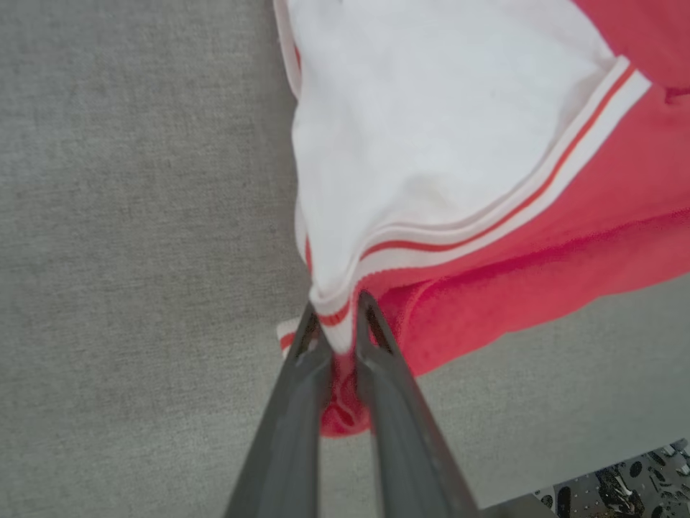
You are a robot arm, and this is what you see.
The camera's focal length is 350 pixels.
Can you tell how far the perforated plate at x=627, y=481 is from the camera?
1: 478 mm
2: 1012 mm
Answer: 1
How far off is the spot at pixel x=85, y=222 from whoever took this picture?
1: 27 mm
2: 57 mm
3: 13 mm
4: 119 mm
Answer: 4
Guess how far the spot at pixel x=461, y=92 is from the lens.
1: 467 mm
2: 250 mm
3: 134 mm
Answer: 3
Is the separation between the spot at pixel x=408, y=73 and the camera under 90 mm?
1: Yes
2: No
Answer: 2
